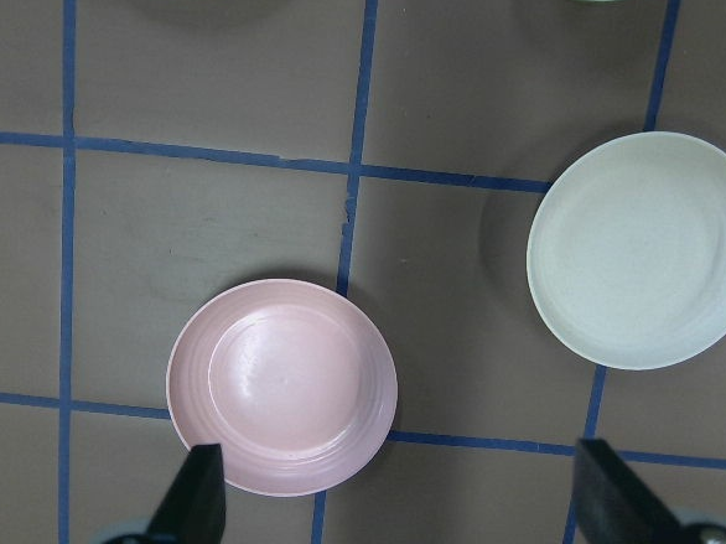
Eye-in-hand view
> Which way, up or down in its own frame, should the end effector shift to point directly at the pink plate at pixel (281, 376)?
down
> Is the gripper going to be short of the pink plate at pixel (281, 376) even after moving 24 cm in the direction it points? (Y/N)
Y
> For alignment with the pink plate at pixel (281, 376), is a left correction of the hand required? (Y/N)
Y
